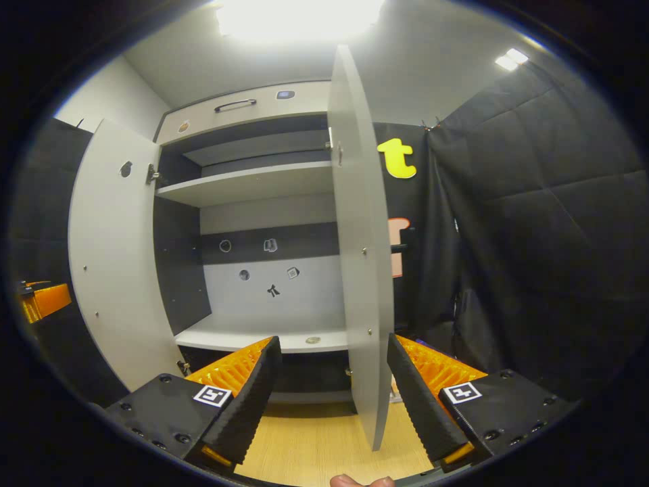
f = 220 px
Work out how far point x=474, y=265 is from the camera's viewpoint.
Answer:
About 82.2 cm.
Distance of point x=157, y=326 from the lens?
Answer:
About 37.3 cm.
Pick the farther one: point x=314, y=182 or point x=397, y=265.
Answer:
Point x=397, y=265.
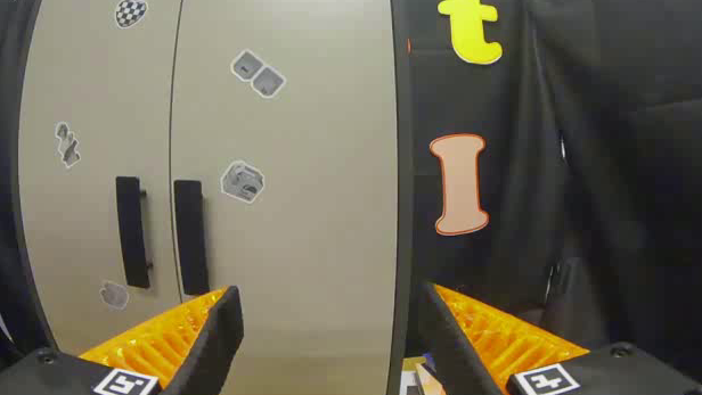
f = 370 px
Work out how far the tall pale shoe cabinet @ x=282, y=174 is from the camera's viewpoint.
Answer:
About 37.1 cm.
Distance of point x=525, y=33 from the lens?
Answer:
About 96.5 cm.
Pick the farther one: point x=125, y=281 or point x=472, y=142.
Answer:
Point x=472, y=142.
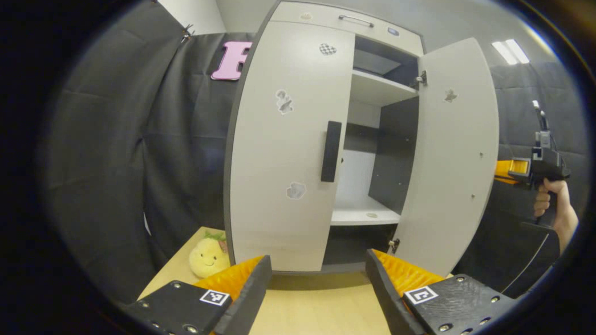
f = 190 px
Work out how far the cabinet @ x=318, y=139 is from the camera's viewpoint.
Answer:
About 44.9 cm.
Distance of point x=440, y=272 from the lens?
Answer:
About 30.0 cm.
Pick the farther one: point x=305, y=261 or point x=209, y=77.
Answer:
Point x=209, y=77.
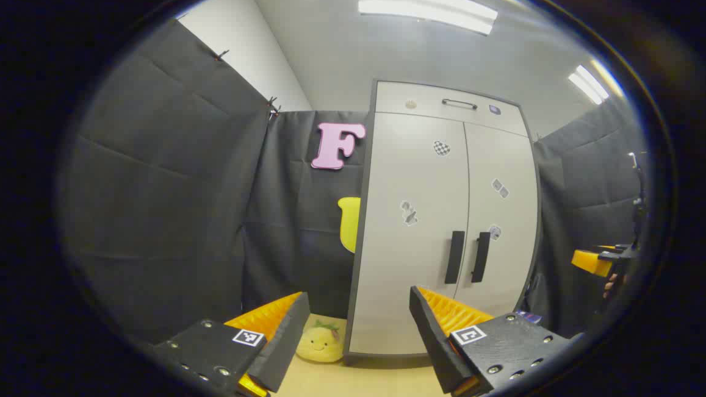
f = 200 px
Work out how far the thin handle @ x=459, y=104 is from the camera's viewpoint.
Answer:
About 47.4 cm.
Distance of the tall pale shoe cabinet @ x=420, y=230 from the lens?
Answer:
About 44.9 cm.
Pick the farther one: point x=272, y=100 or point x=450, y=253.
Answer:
Point x=272, y=100.
